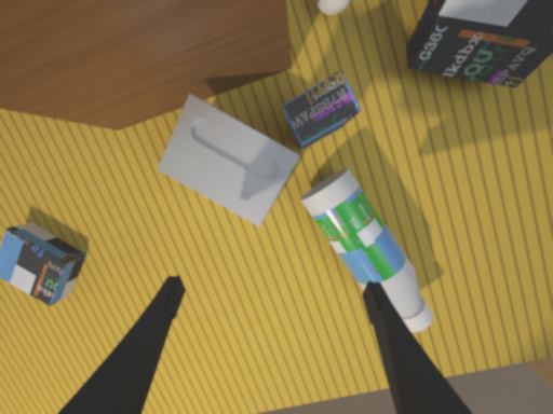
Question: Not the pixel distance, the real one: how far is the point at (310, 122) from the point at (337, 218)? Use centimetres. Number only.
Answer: 6.9

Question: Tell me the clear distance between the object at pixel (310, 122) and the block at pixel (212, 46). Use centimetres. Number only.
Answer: 3.7

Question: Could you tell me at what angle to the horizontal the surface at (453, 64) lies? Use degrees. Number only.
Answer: 49

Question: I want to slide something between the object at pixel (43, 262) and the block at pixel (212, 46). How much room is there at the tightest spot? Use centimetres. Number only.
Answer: 13.3

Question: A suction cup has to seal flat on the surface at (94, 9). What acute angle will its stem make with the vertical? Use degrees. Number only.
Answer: 90

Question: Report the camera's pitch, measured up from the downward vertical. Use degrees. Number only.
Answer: 12

